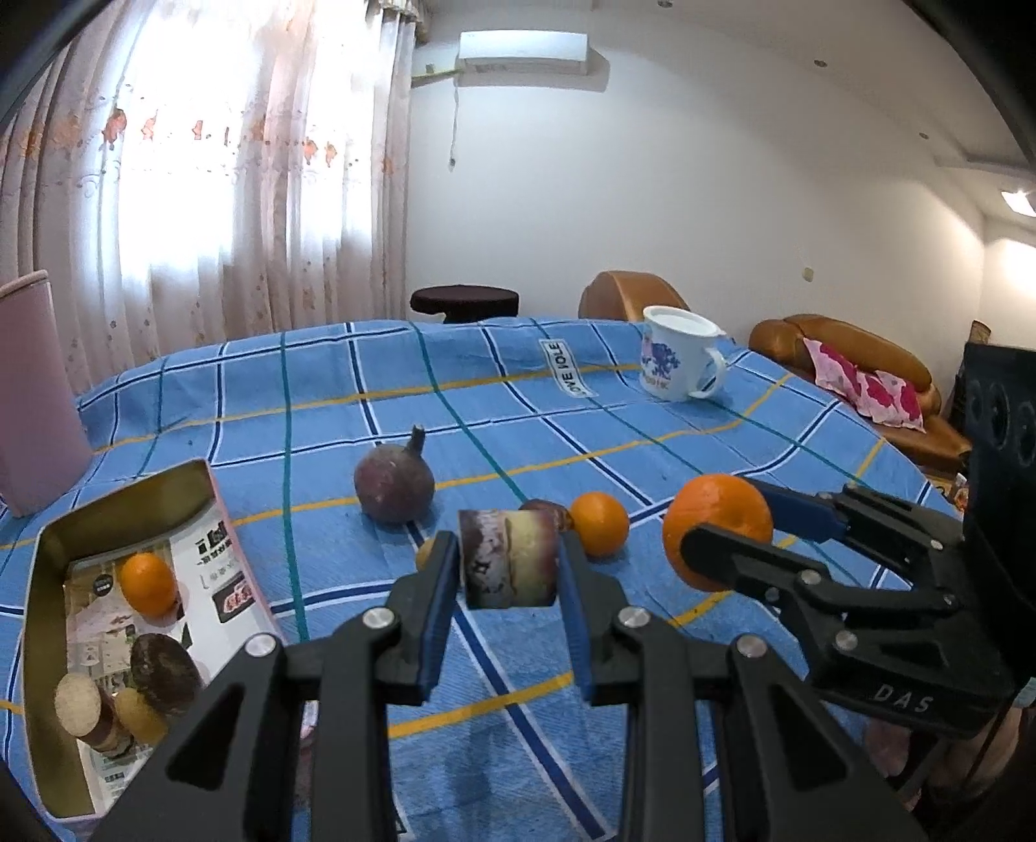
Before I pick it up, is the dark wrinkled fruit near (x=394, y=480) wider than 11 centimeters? No.
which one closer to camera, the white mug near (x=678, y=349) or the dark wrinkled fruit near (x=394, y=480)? The dark wrinkled fruit.
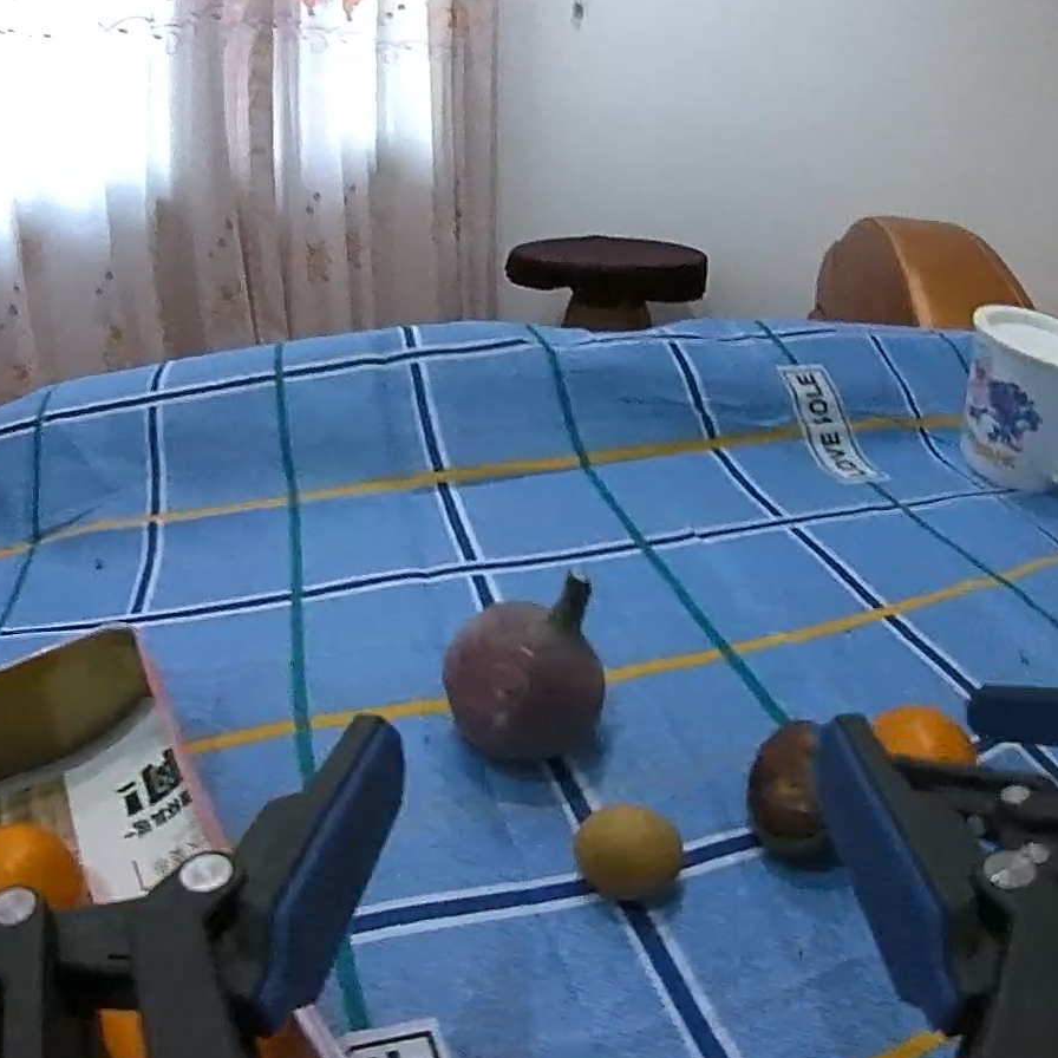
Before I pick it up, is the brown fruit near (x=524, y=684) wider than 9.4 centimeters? No.
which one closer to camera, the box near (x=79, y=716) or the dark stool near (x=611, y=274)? The box.
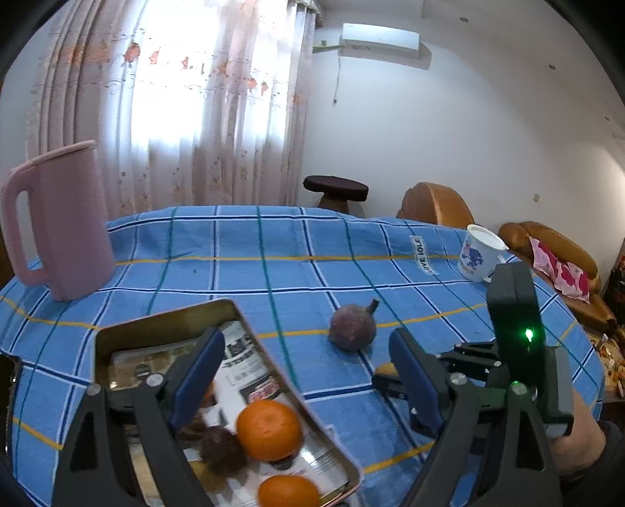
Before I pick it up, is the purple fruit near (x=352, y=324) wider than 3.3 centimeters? Yes.
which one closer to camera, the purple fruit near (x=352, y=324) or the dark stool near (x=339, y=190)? The purple fruit.
